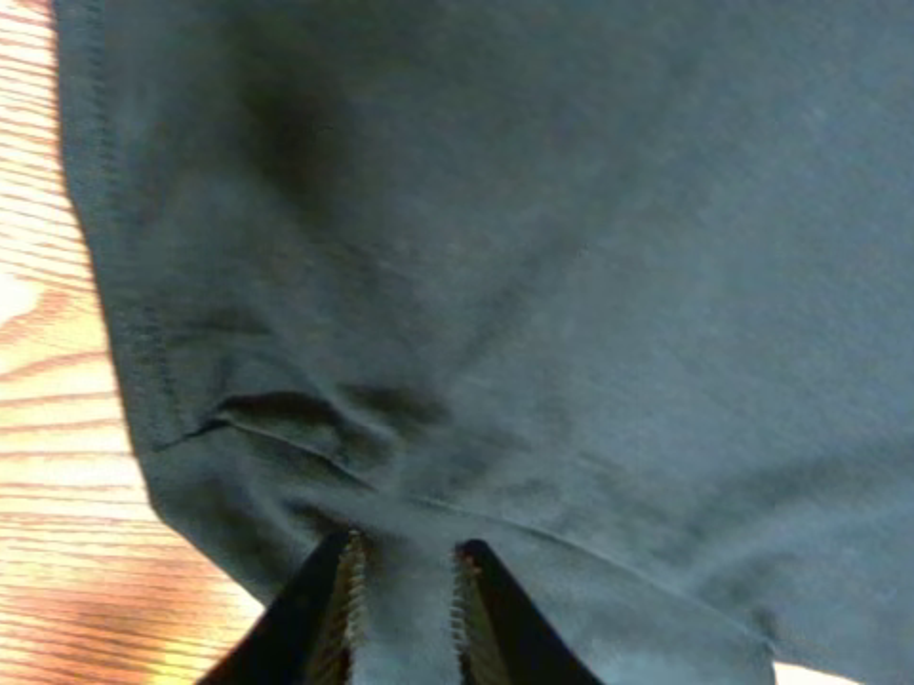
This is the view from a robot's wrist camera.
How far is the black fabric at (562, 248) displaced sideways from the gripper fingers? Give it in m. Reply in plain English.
Lining my fingers up with the black fabric at (562, 248) takes a sideways move of 0.037 meters right.
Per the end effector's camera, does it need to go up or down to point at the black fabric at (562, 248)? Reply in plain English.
Seen from the hand camera, aiming at the black fabric at (562, 248) calls for a shift up.
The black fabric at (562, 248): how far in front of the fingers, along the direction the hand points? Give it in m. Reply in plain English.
Ignoring sideways offset, the black fabric at (562, 248) is ahead of the fingertips along the gripper's pointing direction by 0.073 meters.
